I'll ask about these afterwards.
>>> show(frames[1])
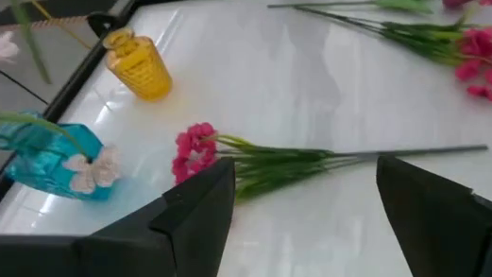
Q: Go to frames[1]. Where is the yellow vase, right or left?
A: left
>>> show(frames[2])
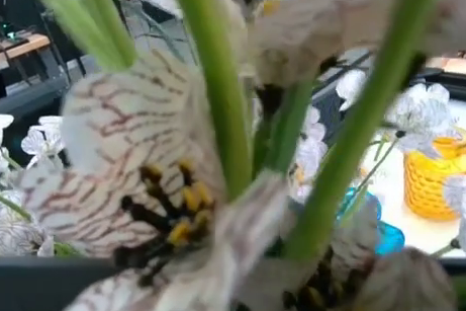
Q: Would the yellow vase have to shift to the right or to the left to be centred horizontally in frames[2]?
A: left
